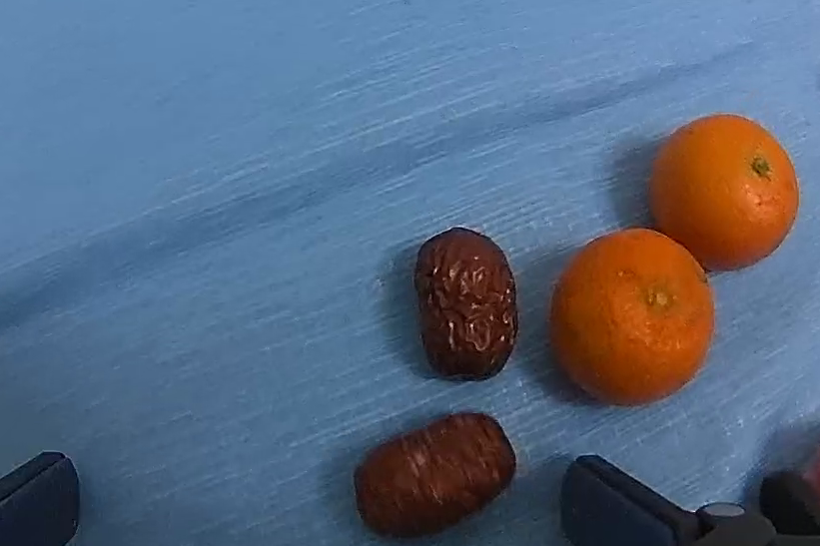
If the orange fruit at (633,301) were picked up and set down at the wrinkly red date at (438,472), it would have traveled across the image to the left.
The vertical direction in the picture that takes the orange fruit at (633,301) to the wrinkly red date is down.
